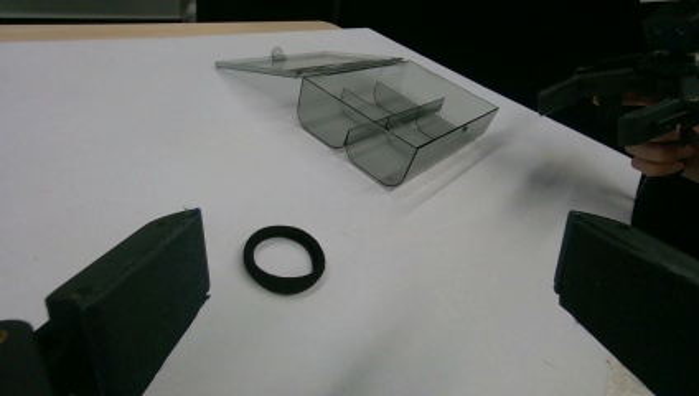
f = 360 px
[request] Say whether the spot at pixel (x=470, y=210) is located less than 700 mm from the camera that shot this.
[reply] Yes.
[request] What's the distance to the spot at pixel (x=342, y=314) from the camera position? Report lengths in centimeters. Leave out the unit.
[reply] 20
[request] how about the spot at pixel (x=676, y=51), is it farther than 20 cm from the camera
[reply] Yes.
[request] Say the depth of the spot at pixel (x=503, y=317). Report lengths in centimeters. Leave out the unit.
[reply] 23
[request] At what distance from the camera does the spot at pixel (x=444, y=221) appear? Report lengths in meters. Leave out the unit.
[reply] 0.28
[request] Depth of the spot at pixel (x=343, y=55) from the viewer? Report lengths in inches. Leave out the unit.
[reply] 20
